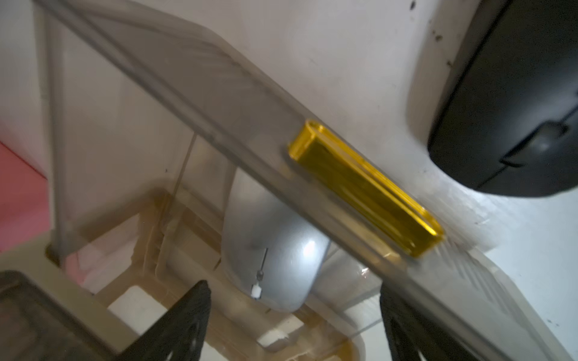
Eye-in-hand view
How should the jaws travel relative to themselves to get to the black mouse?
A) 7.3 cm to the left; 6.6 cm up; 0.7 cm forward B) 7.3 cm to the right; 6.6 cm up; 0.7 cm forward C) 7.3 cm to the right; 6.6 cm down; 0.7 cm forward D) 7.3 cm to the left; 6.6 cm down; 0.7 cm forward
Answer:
B)
